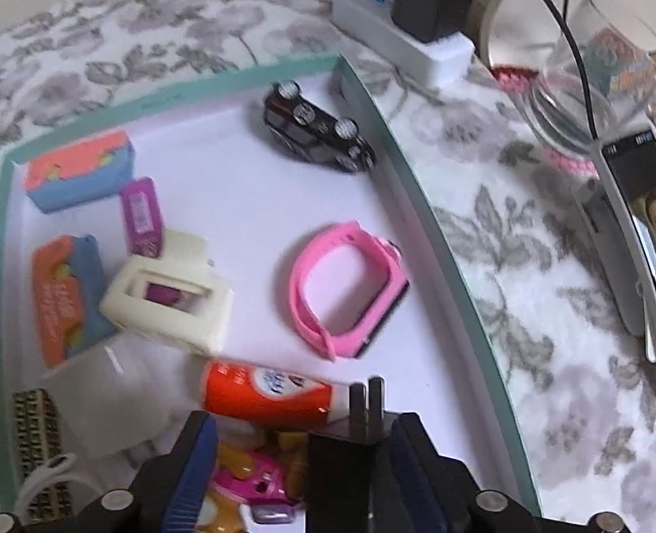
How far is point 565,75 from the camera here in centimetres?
26.8

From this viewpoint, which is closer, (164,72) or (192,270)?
(192,270)

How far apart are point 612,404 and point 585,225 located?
0.373 ft

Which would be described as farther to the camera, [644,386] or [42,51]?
[42,51]

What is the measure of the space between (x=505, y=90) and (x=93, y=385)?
33.8 cm

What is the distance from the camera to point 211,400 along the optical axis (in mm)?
154

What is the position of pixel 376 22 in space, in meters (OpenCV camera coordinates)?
(0.039, -0.183, 0.273)

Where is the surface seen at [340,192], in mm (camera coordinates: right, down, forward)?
(7, -41, 228)

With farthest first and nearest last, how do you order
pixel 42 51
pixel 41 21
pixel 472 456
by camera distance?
pixel 41 21, pixel 42 51, pixel 472 456

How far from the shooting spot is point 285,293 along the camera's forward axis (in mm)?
200

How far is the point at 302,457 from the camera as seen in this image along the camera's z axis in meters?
0.15

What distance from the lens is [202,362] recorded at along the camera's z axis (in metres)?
0.18

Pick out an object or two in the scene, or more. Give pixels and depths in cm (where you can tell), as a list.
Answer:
- purple tag (141, 216): 20.4 cm
- black toy car (317, 134): 21.2 cm
- black plug adapter (351, 505): 11.3 cm
- orange tube (266, 393): 15.5 cm
- white power strip (398, 38): 26.7 cm
- pink watch band (347, 294)

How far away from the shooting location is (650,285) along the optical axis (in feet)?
0.59

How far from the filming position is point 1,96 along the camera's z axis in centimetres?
27.3

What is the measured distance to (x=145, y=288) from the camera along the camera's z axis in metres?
0.17

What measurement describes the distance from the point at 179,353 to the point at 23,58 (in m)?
0.36

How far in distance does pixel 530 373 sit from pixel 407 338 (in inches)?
2.70
